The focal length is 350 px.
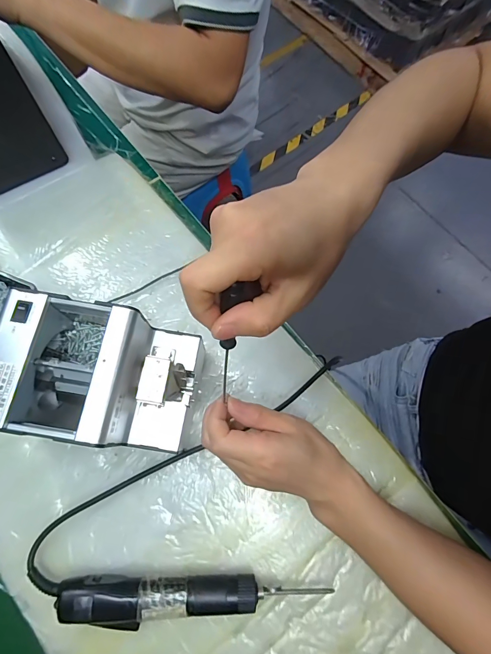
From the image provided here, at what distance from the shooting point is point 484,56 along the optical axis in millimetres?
283

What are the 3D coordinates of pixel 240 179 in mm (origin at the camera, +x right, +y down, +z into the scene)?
(-14, -442, 1036)

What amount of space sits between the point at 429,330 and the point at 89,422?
1273mm

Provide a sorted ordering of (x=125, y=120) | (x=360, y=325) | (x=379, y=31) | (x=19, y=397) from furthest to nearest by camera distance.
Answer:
(x=379, y=31) → (x=360, y=325) → (x=125, y=120) → (x=19, y=397)

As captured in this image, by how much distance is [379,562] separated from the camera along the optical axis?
307 mm

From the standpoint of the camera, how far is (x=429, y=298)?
1316 mm

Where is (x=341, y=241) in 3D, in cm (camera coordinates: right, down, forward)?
(6.0, -5.4, 21.6)

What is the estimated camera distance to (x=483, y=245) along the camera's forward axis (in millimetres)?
1329

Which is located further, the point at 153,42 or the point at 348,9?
the point at 348,9

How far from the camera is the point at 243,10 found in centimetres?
43.2

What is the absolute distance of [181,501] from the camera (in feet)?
1.320

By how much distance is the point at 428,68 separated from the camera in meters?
0.289

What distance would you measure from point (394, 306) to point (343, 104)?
0.997m

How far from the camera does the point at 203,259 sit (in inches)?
7.25

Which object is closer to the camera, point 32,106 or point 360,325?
point 32,106

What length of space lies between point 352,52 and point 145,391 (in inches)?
72.99

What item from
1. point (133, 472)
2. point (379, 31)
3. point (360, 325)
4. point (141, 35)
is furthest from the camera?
point (379, 31)

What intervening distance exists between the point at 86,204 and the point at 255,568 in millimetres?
532

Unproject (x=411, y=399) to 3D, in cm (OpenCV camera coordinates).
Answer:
(25.3, 11.0, 52.7)

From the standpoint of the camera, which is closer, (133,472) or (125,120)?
(133,472)

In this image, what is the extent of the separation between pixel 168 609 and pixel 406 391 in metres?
0.421

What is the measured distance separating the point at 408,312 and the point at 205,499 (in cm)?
111.2

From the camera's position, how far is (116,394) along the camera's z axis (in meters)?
0.310
